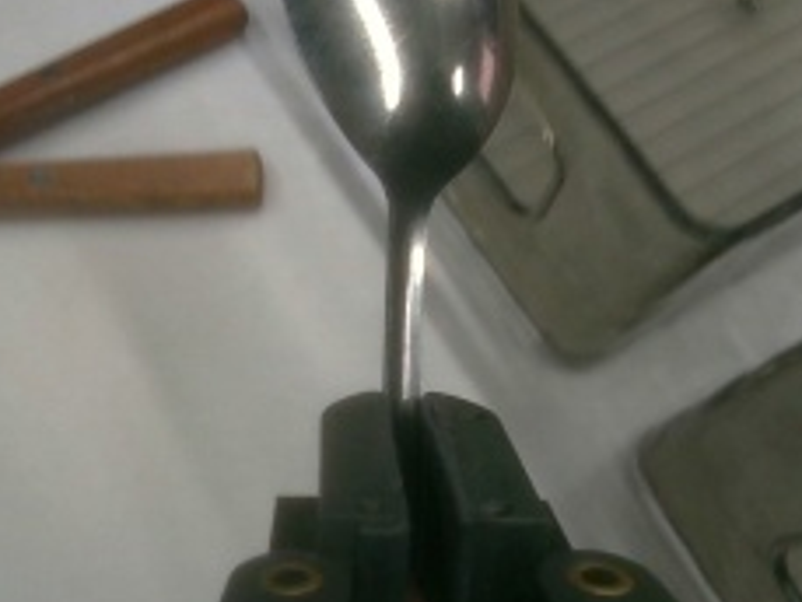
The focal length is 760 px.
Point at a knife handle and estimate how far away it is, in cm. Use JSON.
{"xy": [197, 22], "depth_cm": 22.7}
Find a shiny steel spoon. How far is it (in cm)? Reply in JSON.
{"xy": [404, 43], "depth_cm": 8.6}
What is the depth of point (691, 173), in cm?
23.1
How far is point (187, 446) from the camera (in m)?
0.20
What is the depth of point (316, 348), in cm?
21.0
